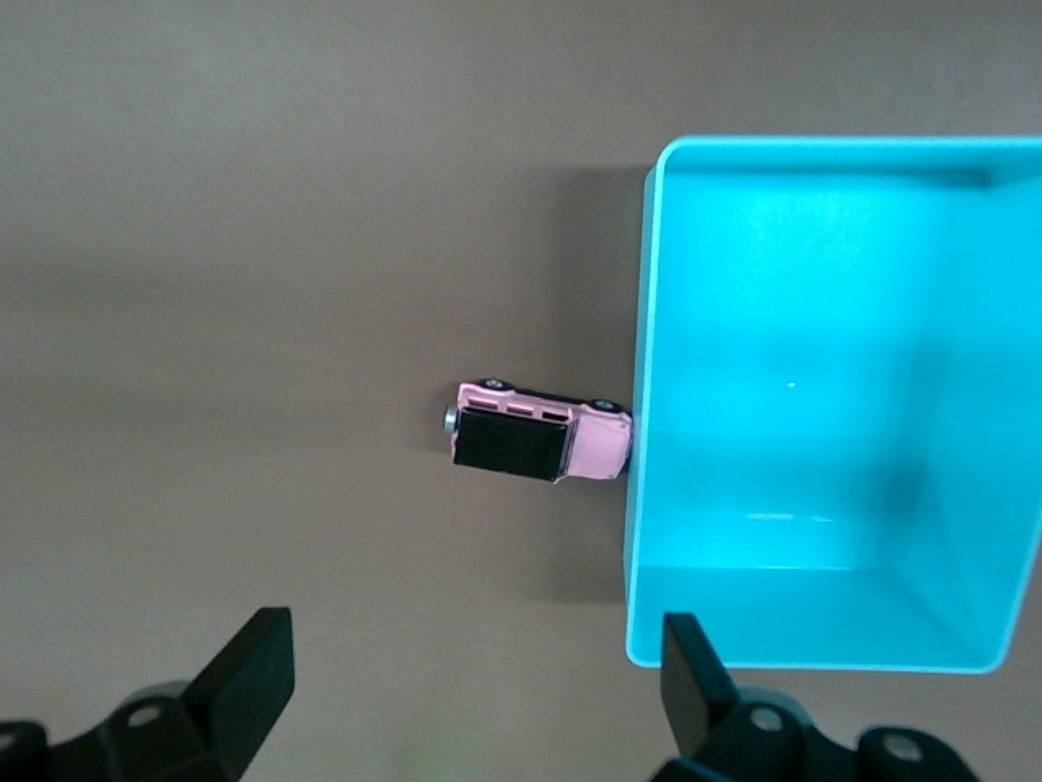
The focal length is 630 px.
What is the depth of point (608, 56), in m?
0.392
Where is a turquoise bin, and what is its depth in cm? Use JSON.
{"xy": [837, 465], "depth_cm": 46.9}
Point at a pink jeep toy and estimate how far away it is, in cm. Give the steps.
Location: (526, 432)
Opposite edges: (529, 477), (544, 393)
Apparent size = sqrt((544 - 529)**2 + (477 - 393)**2) = 85 px
Physical size ~ 6.0 cm
Distance from the camera = focal length * physical size / apparent size = 630 * 6.0 / 85 = 44.5 cm
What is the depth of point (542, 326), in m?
0.445
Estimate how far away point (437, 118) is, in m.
0.405
